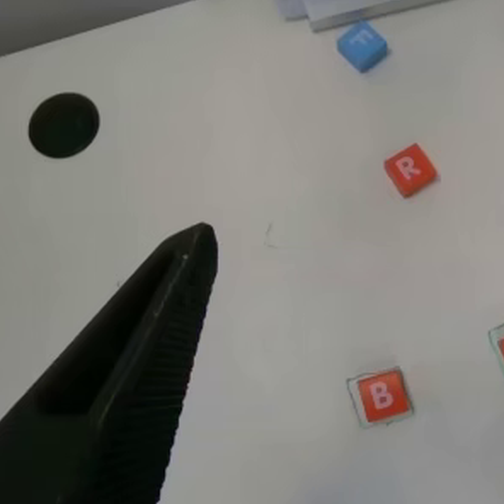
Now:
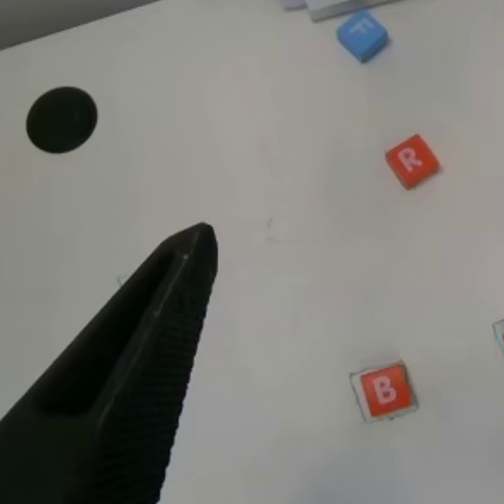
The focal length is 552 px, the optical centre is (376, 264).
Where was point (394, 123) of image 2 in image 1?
[391, 132]
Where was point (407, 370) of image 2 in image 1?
[404, 376]
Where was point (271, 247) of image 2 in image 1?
[270, 253]
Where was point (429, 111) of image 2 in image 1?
[427, 121]
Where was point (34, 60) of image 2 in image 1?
[37, 66]
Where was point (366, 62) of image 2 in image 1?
[365, 72]
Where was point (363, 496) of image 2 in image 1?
[359, 500]
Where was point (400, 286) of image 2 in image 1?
[397, 293]
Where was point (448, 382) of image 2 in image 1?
[444, 388]
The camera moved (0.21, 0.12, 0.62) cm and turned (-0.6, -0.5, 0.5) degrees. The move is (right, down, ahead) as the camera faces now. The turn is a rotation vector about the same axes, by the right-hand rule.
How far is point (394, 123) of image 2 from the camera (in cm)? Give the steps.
Match in image 1: (391, 132)
Lens distortion: small
With the camera's turn undone = (391, 132) rotated by (0.6, 0.5, -0.5) degrees = (395, 126)
Disparity in y = 126 - 123 = 3 px, too small to triangulate
Estimated depth: about 43.7 cm
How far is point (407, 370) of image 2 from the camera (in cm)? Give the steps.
Match in image 1: (404, 376)
Lens distortion: small
With the camera's turn undone = (404, 376) rotated by (0.6, 0.5, -0.5) degrees = (410, 370)
Disparity in x = 410 - 407 = 3 px, too small to triangulate
Estimated depth: about 39.6 cm
